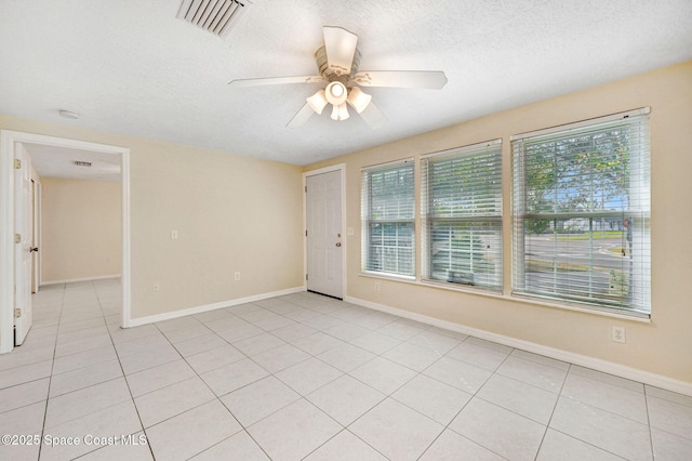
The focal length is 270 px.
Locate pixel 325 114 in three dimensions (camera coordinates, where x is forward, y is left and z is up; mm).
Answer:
(2701, 198, 1150)

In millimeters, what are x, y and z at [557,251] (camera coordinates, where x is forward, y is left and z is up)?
(2445, -1893, -189)

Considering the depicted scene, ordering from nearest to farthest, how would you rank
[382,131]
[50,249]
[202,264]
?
[382,131]
[202,264]
[50,249]

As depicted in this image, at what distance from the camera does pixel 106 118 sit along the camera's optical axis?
2766 mm

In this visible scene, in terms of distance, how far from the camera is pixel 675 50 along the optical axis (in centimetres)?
177

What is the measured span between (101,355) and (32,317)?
84.6 inches

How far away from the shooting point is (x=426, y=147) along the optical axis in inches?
130

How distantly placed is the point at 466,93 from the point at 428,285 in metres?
2.06

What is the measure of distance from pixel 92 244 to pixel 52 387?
220 inches

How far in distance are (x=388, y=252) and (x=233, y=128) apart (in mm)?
2494

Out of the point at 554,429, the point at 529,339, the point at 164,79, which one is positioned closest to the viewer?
the point at 554,429

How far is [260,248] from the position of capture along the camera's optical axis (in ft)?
14.7

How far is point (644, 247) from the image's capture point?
2061 mm

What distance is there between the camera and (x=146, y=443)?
151 centimetres

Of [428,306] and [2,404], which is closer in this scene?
[2,404]

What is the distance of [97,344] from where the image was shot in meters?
2.79

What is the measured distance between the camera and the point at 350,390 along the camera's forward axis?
78.6 inches

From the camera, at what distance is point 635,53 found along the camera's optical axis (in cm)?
180

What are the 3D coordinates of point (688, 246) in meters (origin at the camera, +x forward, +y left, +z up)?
(1.90, -2.38, -0.11)

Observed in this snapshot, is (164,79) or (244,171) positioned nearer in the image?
(164,79)

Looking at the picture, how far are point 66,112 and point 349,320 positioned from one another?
142 inches

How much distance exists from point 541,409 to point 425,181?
238 centimetres

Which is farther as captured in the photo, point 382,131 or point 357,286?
point 357,286
